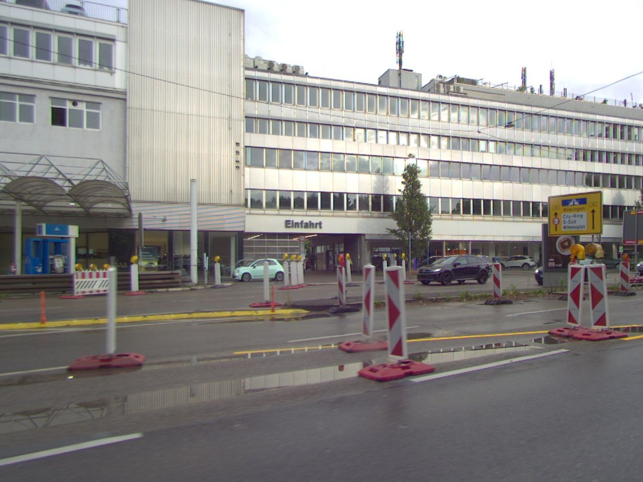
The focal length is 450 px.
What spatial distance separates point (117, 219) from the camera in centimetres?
2971

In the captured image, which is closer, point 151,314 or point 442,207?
point 151,314

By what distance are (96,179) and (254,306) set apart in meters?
18.3

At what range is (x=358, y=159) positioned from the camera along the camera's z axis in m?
42.2

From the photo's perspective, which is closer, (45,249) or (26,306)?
(26,306)

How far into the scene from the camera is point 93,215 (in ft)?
96.5

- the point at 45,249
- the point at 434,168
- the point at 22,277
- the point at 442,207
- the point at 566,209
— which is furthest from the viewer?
the point at 442,207

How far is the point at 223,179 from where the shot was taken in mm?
32415

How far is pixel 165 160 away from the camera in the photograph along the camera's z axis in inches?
1219

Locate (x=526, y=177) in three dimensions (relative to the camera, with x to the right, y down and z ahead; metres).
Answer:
(22.06, -6.54, 47.74)

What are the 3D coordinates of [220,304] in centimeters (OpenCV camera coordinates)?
(-282, 171, 1261)

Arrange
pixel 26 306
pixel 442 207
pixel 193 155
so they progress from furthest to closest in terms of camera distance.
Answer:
pixel 442 207, pixel 193 155, pixel 26 306

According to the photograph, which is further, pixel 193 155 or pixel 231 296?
pixel 193 155

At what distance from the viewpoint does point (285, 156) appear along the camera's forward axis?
43.5m

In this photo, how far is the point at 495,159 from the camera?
46303 mm

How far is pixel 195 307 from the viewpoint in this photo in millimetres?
12222

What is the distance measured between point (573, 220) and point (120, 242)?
26.3 metres

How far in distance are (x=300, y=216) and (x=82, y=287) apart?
23221 mm

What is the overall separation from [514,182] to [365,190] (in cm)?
1660

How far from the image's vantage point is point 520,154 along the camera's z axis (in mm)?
47383

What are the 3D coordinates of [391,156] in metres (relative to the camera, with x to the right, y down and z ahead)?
(6.76, -7.78, 42.97)

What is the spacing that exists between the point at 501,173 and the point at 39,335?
160 feet

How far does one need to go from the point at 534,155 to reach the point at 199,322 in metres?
46.3
